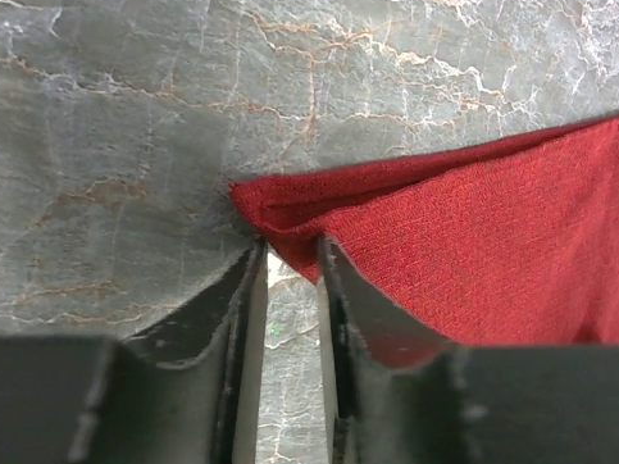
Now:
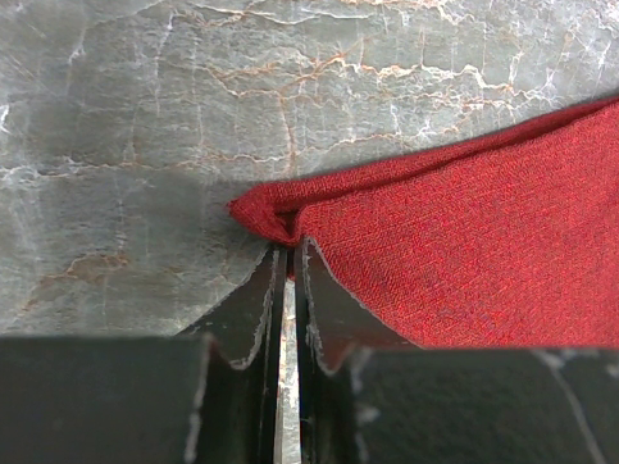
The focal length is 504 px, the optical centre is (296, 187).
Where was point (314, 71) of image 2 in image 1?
[345, 41]
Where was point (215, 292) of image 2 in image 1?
[221, 241]
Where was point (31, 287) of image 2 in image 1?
[48, 202]
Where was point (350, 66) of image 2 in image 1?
[376, 43]
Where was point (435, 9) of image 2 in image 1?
[453, 8]
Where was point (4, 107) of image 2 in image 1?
[57, 9]
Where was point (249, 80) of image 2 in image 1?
[288, 36]
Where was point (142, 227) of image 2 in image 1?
[166, 161]
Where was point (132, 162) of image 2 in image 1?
[168, 93]
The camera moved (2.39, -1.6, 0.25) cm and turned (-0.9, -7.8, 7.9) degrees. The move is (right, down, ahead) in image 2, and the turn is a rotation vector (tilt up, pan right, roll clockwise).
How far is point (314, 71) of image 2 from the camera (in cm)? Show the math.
Same point in image 1: (345, 41)
Lens distortion: small
Without the rotation = (345, 41) rotated by (0.9, 7.8, -7.9) degrees = (394, 19)
Shift in x = 394 - 314 = 80 px
Pixels from centre = 394 - 296 = 98 px
Depth = (focal length * move right - pixels from centre * move ahead) / shift = (504 * 2.39 - 98 * 0.25) / 80 = (1204.56 - 24.5) / 80 = 1180.06 / 80 = 14.8 cm
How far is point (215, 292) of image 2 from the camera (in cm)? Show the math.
Same point in image 1: (221, 241)
Lens distortion: small
Without the rotation = (221, 241) rotated by (0.9, 7.8, -7.9) degrees = (297, 238)
Shift in x = 297 - 215 = 82 px
Pixels from centre = 297 - 296 = 1 px
Depth = (focal length * move right - pixels from centre * move ahead) / shift = (504 * 2.39 - 1 * 0.25) / 82 = (1204.56 - 0.25) / 82 = 1204.31 / 82 = 14.7 cm
